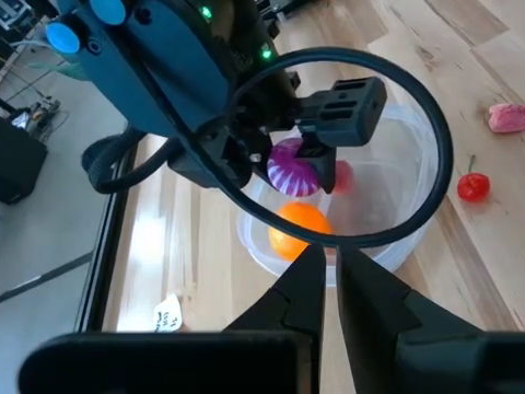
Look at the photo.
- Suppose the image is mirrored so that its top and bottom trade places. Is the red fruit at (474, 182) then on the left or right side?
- right
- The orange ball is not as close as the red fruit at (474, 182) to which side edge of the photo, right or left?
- right
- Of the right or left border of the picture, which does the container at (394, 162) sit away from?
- left
